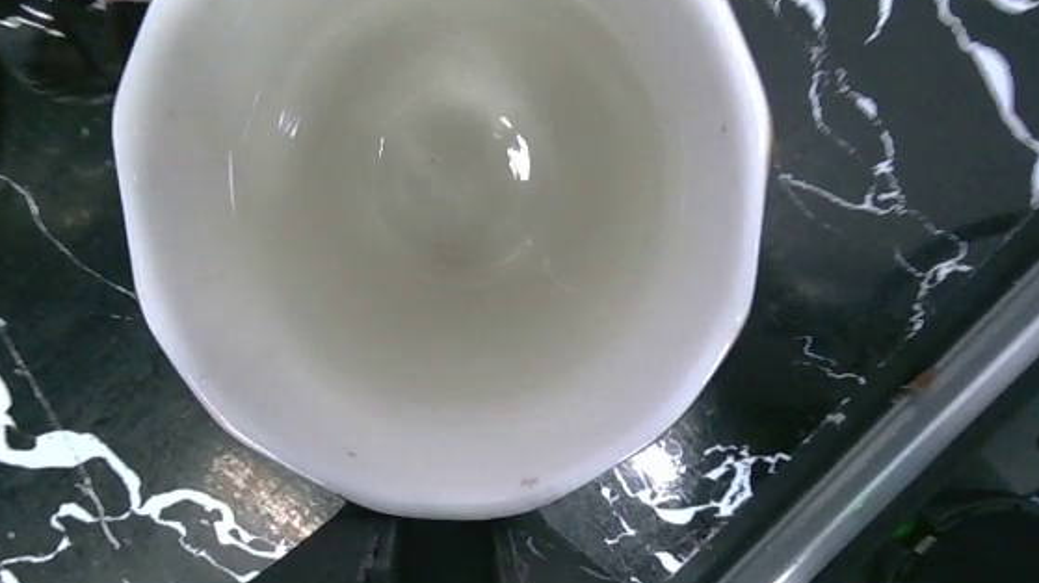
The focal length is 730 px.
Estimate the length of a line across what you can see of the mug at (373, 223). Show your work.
Real size ~ 7.8 cm
Endpoints: (127, 223), (759, 223)
Size in the image = 759 - 127 = 632 px
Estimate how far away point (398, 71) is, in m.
0.117
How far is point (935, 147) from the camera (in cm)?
21.8
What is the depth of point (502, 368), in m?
0.116
